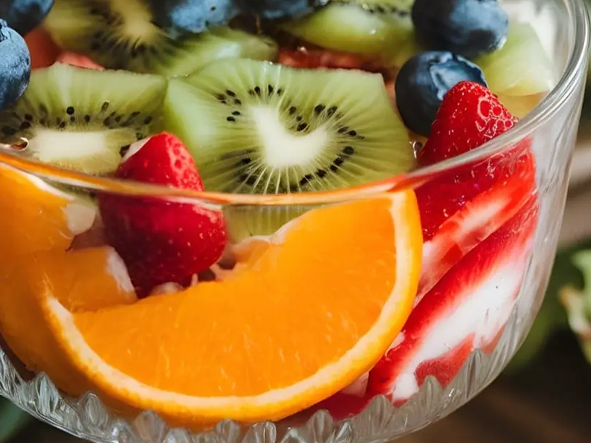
Need depth of the kiwi slice @ column 286, row 133 from the camera. Answer in centimeters.
The kiwi slice @ column 286, row 133 lies at roughly 34.5 cm from the camera.
depth from camera for the strawberry slice @ column 459, row 312
Answer in centimeters.
As far as I can tell, the strawberry slice @ column 459, row 312 is 33.6 cm from the camera.
The orange slice @ column 259, row 321: more than 70 cm from the lens or not?
No
How far is the kiwi slice @ column 286, row 133 away from the strawberry slice @ column 459, row 312? Answer in centimeters.
The segment joining the kiwi slice @ column 286, row 133 and the strawberry slice @ column 459, row 312 has a length of 3.7 cm.
From where this photo was taken, how far away is the point at column 85, row 274? Answer in centimeters.
Seen from the camera, the point at column 85, row 274 lies at a depth of 32.5 cm.
Depth estimate for the point at column 283, row 370, please. Answer in centimeters.
Along the camera's viewing axis, the point at column 283, row 370 is 32.4 cm out.
Checking: how far is the glass dessert bowl @ column 266, row 285 from my camera right now? Answer in centimeters.
In this image, the depth of the glass dessert bowl @ column 266, row 285 is roughly 32.0 cm.
